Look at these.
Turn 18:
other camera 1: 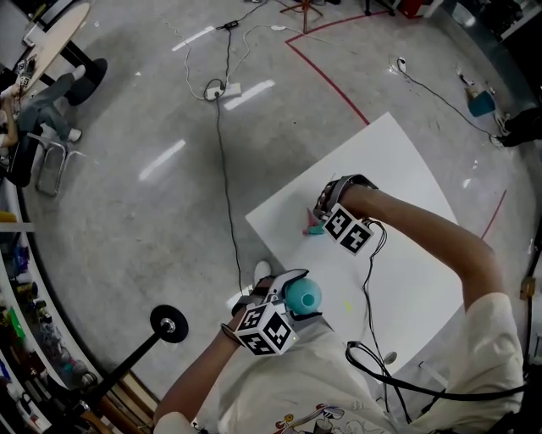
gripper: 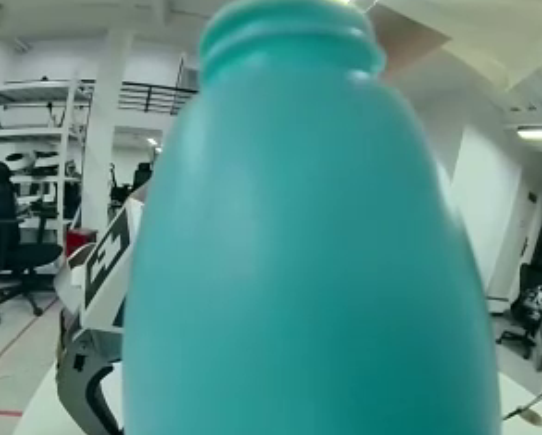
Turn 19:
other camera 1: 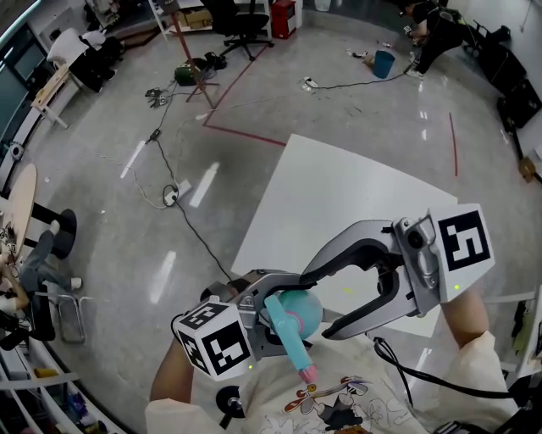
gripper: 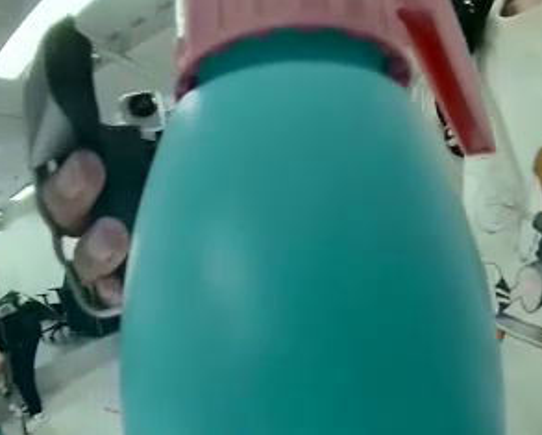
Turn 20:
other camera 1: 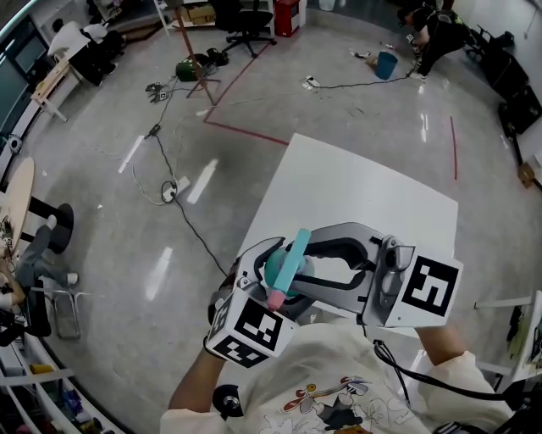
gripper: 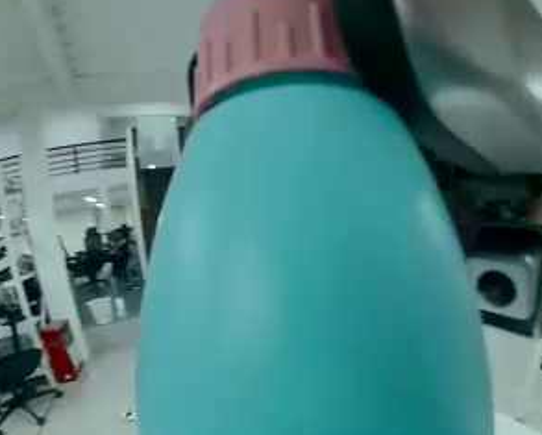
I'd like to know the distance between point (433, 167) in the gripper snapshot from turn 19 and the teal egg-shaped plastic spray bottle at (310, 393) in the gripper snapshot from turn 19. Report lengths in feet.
0.2 feet

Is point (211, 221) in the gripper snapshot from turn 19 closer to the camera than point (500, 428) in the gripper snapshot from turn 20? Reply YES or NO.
YES

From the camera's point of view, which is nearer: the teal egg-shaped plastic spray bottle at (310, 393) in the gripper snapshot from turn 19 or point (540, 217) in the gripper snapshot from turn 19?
the teal egg-shaped plastic spray bottle at (310, 393) in the gripper snapshot from turn 19

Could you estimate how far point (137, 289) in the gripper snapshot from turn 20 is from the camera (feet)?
14.3 feet

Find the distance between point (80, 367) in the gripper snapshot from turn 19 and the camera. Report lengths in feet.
9.2 feet

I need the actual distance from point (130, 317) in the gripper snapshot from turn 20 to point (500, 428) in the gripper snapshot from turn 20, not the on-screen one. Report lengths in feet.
11.8 feet

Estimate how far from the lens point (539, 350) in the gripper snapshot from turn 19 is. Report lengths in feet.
0.4 feet

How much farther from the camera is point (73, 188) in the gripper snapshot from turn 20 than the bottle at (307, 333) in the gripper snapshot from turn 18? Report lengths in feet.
19.4 feet

